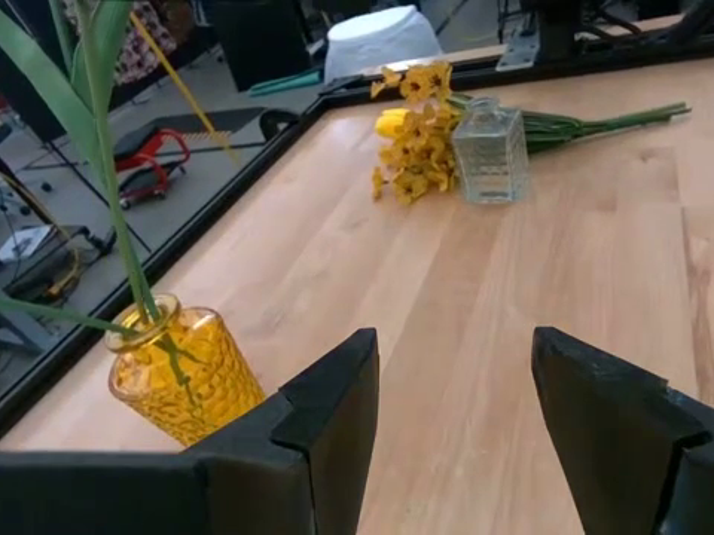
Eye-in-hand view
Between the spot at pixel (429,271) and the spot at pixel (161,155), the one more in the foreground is the spot at pixel (429,271).
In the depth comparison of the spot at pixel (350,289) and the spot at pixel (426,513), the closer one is the spot at pixel (426,513).
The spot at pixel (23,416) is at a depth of 0.430 m.
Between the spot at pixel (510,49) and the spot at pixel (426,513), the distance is 0.643 m.
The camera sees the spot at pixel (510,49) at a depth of 0.675 m.
